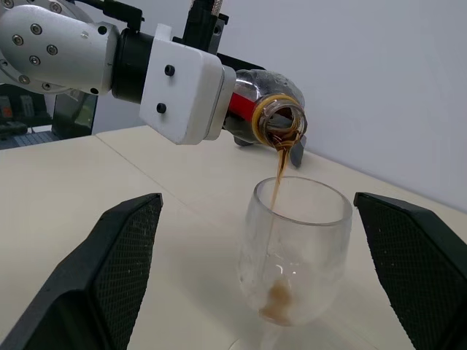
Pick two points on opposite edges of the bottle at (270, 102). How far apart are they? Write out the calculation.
Real size ≈ 4.3 cm
Edges: (261, 143), (278, 73)
Size in pixels = sqrt((278 - 261)^2 + (143 - 73)^2) = 72 px
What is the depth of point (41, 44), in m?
0.17
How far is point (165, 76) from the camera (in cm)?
15.2
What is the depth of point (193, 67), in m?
0.14
